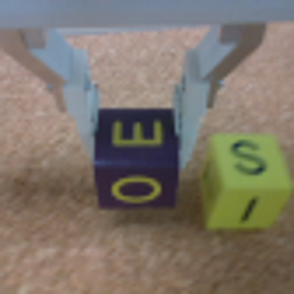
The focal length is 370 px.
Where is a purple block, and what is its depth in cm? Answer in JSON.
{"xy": [138, 152], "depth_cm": 16.2}
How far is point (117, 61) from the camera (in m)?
0.283
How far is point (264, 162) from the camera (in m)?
0.176
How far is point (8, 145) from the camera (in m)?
0.218
